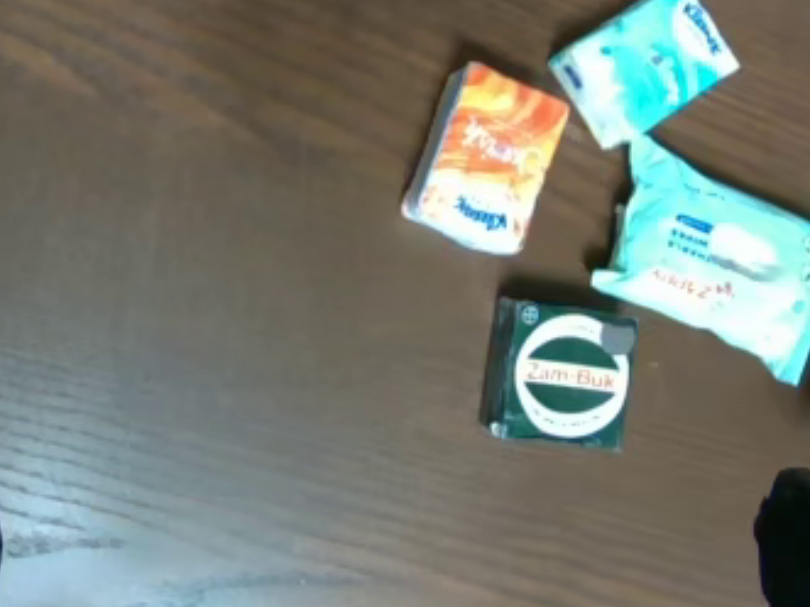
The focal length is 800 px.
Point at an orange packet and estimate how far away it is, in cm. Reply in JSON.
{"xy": [497, 126], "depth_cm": 35.1}
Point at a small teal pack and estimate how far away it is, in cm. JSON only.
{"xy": [635, 72], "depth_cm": 36.7}
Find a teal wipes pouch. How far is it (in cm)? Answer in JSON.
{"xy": [725, 265], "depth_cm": 37.0}
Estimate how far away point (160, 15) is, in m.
0.349
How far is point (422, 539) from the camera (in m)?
0.369
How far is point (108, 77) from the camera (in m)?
0.343
